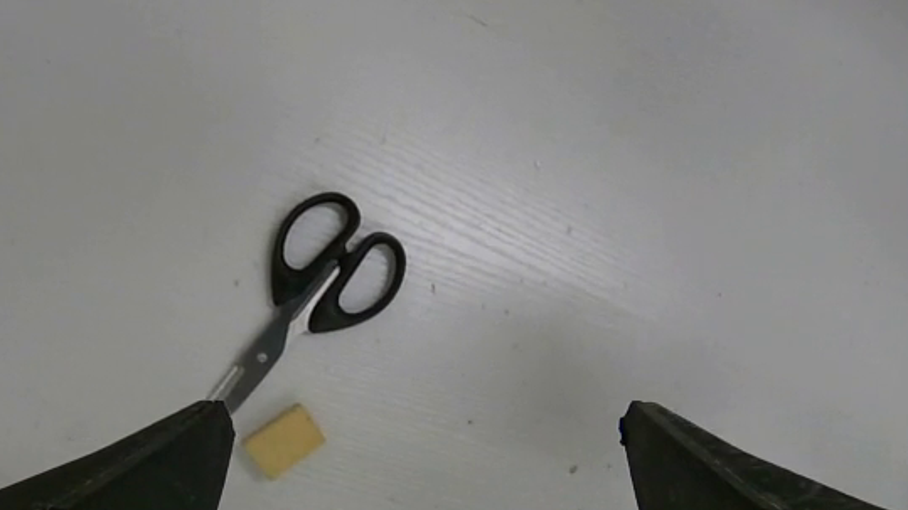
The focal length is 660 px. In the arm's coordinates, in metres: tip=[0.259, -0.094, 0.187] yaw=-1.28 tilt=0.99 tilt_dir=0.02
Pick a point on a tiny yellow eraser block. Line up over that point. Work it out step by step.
Tiny yellow eraser block: pixel (285, 441)
Where the gripper would land: (296, 392)
Gap right in the image ≈ -0.007 m
Gap up in the image ≈ -0.023 m
Image right, in the arm's axes = (cos(yaw), sin(yaw)) = (cos(-1.28), sin(-1.28)) = (0.287, -0.958)
Image up, in the arm's axes = (-sin(yaw), cos(yaw)) = (0.958, 0.287)
Move = gap right · image right + gap up · image up = -0.007 · (0.287, -0.958) + (-0.023) · (0.958, 0.287) = (-0.024, 0.000) m
Target = tip + move = (0.259, -0.094) + (-0.024, 0.000) = (0.235, -0.094) m
Length of the move = √((-0.024)² + 0.000²) = 0.024 m
Lined up before moving (within 0.02 m)? 0.024 ≥ 0.02, so no
